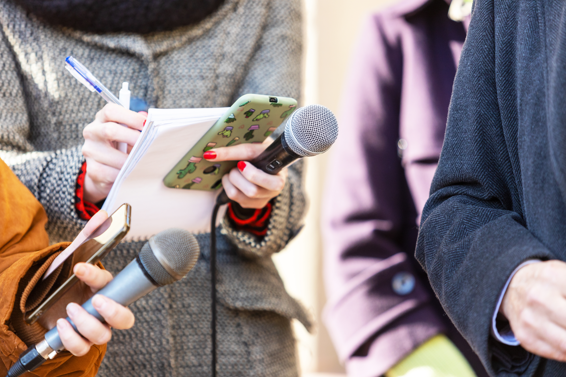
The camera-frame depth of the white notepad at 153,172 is 806 mm.
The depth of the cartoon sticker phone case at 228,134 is 798 mm.
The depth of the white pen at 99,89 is 800 mm.
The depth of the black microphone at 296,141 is 749 mm.
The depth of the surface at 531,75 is 661 mm.
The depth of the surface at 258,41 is 1067 mm.
